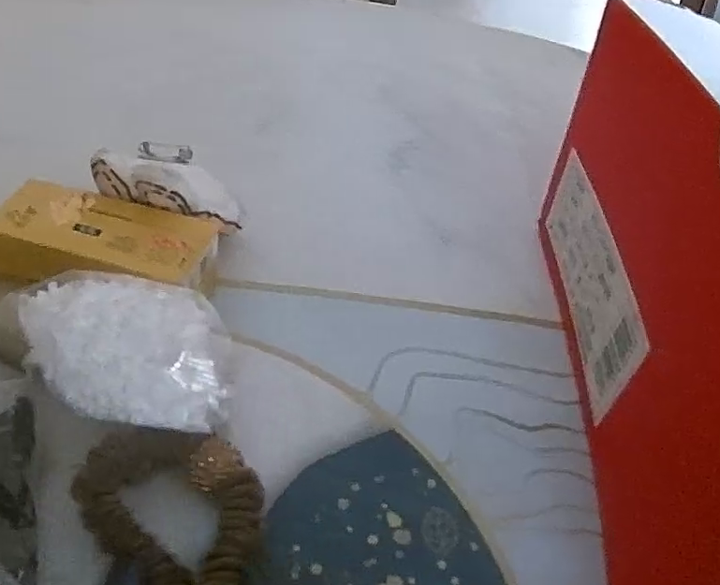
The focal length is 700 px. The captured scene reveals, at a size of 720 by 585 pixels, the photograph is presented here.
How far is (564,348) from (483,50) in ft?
0.827

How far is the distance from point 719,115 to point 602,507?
0.378 feet

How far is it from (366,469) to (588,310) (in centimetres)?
9.6

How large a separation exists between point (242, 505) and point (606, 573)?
109 millimetres

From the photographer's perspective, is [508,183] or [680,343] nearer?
[680,343]

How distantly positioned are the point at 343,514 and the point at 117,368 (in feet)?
0.233

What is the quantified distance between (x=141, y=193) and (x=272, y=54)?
19.2cm

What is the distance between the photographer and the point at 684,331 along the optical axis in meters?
0.168

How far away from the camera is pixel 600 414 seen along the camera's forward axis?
0.210 metres

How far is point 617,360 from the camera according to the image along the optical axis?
204 mm

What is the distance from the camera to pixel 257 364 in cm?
21.2

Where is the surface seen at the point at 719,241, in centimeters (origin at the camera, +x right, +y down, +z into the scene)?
(8.9, -1.6, 15.6)

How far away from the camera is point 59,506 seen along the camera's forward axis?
6.37 inches

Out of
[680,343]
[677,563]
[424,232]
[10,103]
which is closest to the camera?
[677,563]

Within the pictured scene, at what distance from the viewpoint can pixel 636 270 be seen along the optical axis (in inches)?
7.81

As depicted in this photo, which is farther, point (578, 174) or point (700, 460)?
point (578, 174)

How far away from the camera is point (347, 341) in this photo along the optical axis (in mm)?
226

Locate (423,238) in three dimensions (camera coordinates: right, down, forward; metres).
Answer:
(0.025, -0.021, 0.272)

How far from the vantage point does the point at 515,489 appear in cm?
19.7

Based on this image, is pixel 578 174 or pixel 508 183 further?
pixel 508 183

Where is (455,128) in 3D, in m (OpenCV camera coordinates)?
(0.050, -0.082, 0.343)

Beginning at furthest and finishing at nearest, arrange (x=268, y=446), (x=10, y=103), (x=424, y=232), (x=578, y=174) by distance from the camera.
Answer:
(x=10, y=103), (x=424, y=232), (x=578, y=174), (x=268, y=446)

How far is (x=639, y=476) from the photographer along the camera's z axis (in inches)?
6.97
